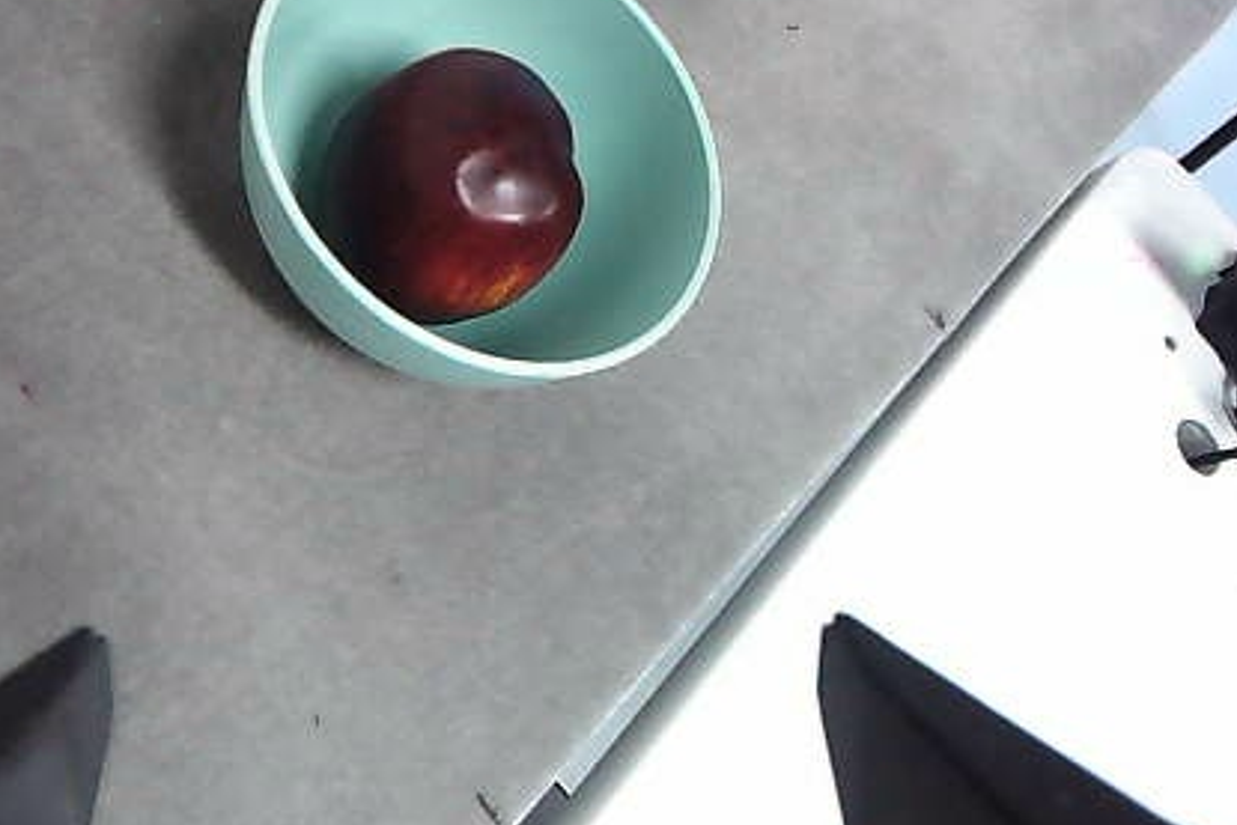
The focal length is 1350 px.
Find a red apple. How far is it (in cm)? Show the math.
Position in the image: (451, 177)
Edge pixels: (367, 97), (544, 274)
Size in pixels = √((544 − 367)² + (274 − 97)²) = 250 px
Physical size ≈ 5.9 cm
Distance from the camera = focal length × physical size / size in pixels = 1350 × 5.9 / 250 = 31.9 cm
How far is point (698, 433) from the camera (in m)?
0.376
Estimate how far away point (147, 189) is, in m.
0.329
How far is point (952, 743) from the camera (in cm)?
9.5
